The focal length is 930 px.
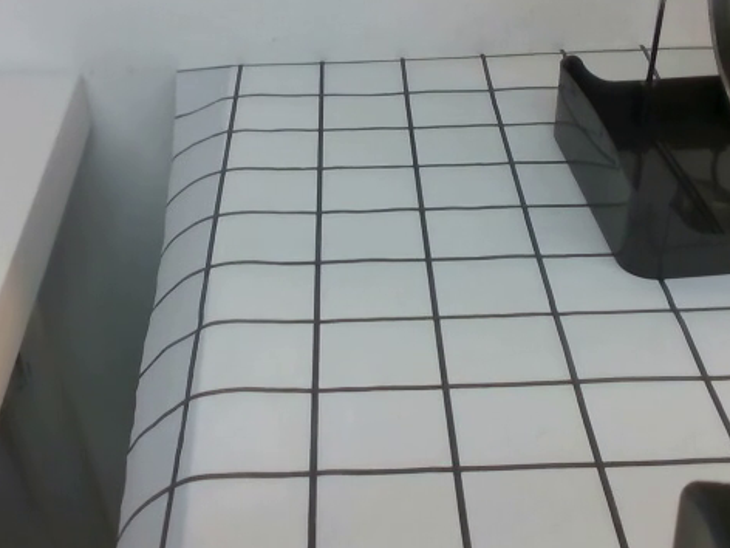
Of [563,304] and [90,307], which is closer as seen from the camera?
[563,304]

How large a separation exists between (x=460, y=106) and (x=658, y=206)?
0.19 metres

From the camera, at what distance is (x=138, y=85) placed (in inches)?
24.83

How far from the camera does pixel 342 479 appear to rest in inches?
13.69

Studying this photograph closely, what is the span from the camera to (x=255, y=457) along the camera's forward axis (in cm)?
35.7

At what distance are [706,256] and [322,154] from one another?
0.22 m

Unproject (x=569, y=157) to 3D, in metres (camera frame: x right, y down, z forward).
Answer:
(0.113, -0.065, 0.518)

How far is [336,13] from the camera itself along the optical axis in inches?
23.90

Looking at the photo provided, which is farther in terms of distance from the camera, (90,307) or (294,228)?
(90,307)

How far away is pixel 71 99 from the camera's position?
59.5cm

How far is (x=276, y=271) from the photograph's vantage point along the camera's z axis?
44.9 cm

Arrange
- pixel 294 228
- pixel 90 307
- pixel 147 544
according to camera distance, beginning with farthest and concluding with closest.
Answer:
pixel 90 307 > pixel 294 228 > pixel 147 544

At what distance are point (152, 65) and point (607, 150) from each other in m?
0.31

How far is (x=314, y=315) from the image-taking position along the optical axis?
1.386 ft

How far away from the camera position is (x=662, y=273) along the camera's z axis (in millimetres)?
433

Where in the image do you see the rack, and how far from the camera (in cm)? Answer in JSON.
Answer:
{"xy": [667, 178], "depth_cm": 51.4}

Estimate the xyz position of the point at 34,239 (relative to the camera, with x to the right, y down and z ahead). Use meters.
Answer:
(-0.171, -0.018, 0.490)

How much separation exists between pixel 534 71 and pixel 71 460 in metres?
0.46
